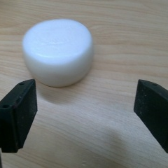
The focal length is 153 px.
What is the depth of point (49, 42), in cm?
13.0
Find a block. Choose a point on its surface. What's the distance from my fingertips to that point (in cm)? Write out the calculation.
Where the fingertips would meet: pixel (85, 92), depth ≈ 11.2 cm
Block: pixel (58, 50), depth ≈ 12.5 cm
Ahead = object depth − fingertip depth = 12.5 − 11.2 = 1.3 cm
Right of the fingertips ≈ -2.1 cm
Down from the fingertips ≈ -3.4 cm
Distance = √(ahead² + right² + down²) = √(1.3² + (-2.1)² + (-3.4)²) = 4.2 cm
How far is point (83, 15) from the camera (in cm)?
21.5
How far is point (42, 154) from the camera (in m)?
0.115
